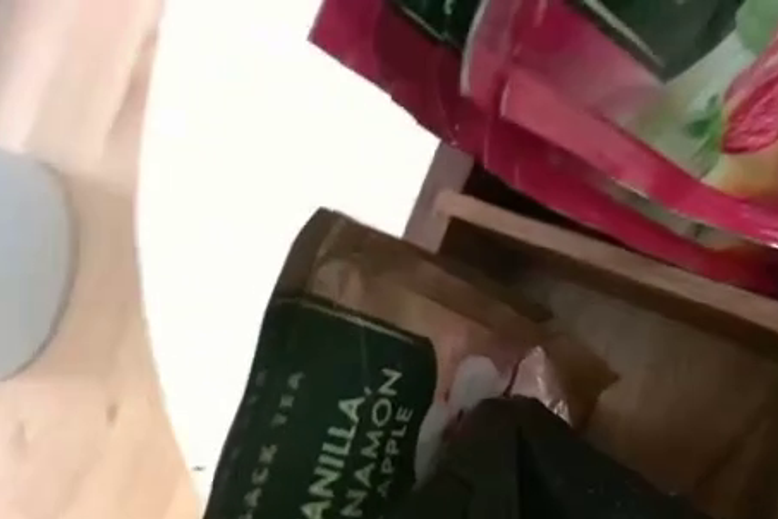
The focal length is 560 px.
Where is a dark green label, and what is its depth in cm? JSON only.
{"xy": [318, 454], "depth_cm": 8.3}
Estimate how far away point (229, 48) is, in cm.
18.9
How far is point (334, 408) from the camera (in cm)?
8.3
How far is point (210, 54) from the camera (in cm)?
19.2
